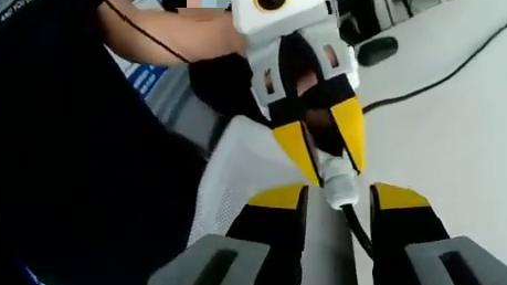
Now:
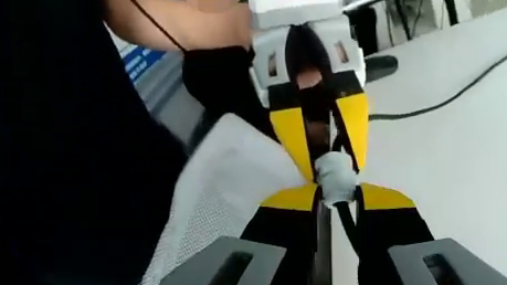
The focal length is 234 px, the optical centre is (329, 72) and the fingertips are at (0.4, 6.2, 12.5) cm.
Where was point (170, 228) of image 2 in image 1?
[200, 222]
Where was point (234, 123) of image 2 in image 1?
[245, 124]
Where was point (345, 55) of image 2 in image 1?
[335, 59]
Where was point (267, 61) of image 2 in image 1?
[263, 78]
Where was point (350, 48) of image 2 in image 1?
[340, 50]
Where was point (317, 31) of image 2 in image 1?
[306, 37]
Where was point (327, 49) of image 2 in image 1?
[317, 55]
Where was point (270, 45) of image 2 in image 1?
[262, 62]
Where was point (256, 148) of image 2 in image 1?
[269, 146]
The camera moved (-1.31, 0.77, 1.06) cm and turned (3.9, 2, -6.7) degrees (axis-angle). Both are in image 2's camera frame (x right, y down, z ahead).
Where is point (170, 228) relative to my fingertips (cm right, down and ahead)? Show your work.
In image 1: (200, 222)
Lens distortion: too large to triangulate
Depth: about 17.2 cm
Right of the camera: about -17.9 cm
Down from the camera: about 17.4 cm
From the fingertips = (right, down, depth) - fingertips = (-17.9, 17.4, 17.2) - (0.4, 6.2, 12.5) = (-18.3, 11.2, 4.7) cm
If I closed now, would that point be between the fingertips? no
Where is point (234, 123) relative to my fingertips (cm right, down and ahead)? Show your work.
In image 1: (245, 124)
Lens distortion: small
With the camera's turn undone = (245, 124) rotated by (-3.9, -2, 6.7) degrees = (228, 131)
Parallax in y = 131 - 123 = 8 px, too small to triangulate
Depth: about 31.2 cm
Right of the camera: about -13.7 cm
Down from the camera: about 7.3 cm
From the fingertips = (right, down, depth) - fingertips = (-13.7, 7.3, 31.2) - (0.4, 6.2, 12.5) = (-14.1, 1.1, 18.7) cm
If I closed now, would that point be between the fingertips? no
